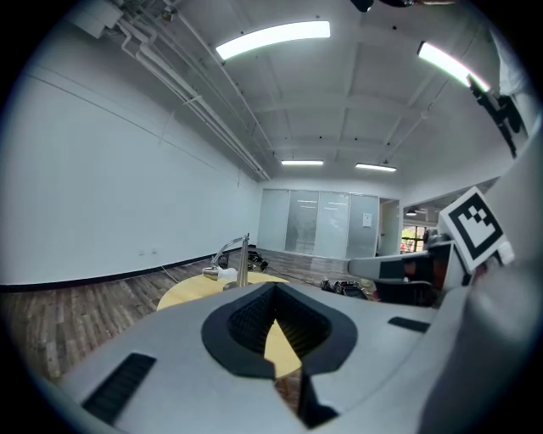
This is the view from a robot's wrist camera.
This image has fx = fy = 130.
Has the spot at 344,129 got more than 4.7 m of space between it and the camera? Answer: no
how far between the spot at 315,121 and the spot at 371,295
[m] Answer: Approximately 4.22 m.
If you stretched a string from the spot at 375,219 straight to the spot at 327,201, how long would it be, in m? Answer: The distance is about 1.90 m.
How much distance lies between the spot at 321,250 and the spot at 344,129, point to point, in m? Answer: Around 4.01 m, point to point.
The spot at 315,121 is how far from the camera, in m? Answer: The spot at 315,121 sits about 2.95 m away.
